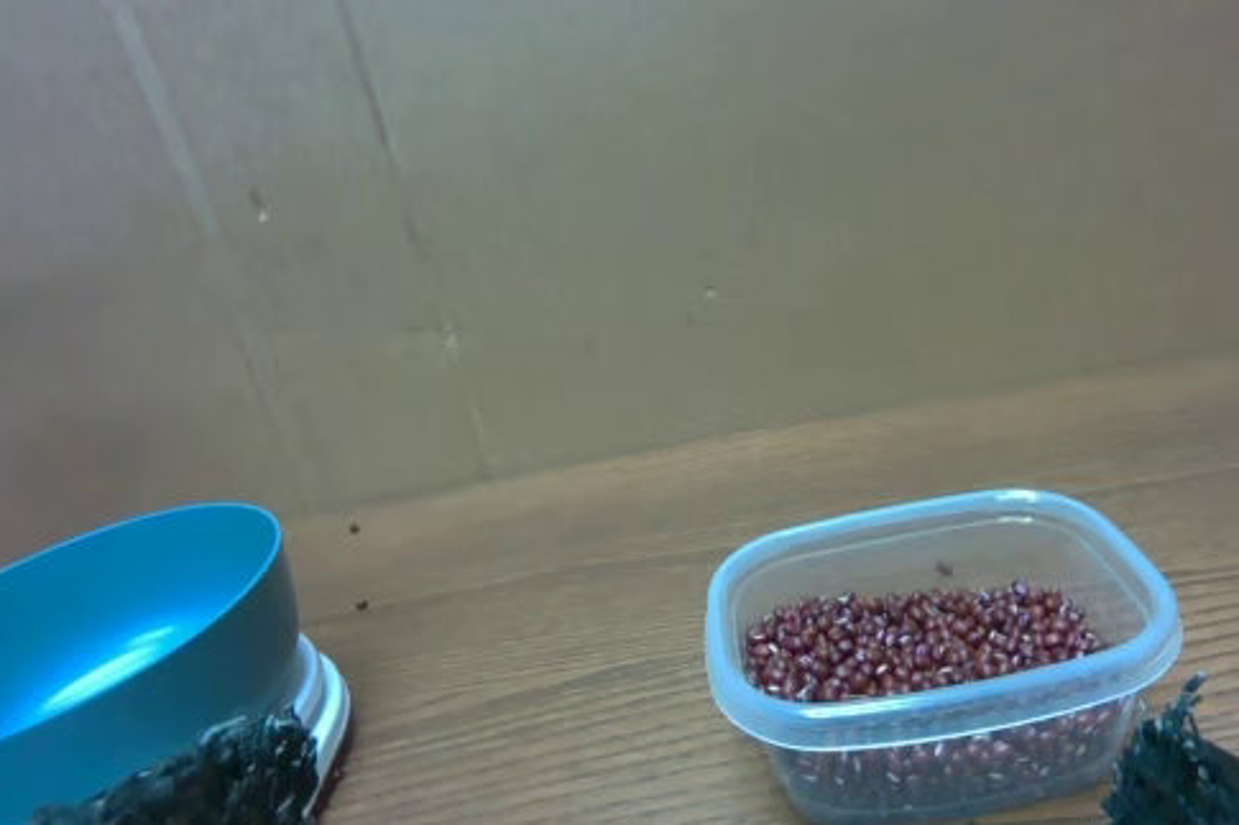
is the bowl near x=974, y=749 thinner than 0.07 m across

Nope.

